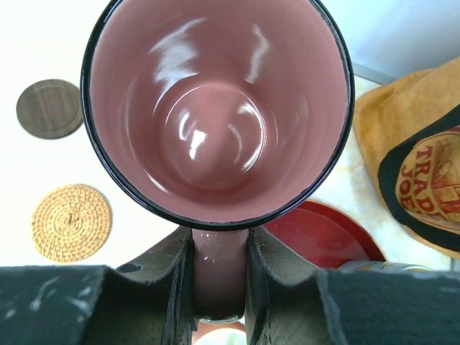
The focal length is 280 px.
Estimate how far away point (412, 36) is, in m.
0.42
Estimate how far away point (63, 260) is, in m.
0.35
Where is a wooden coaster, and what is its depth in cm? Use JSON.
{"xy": [48, 109], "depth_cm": 38.6}
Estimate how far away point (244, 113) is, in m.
0.14
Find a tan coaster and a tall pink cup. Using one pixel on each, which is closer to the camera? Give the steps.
Tan coaster: at (72, 217), depth: about 36.0 cm
Tall pink cup: at (218, 102), depth: about 13.8 cm
Depths: 13.8 < 36.0
Closer to the camera: tall pink cup
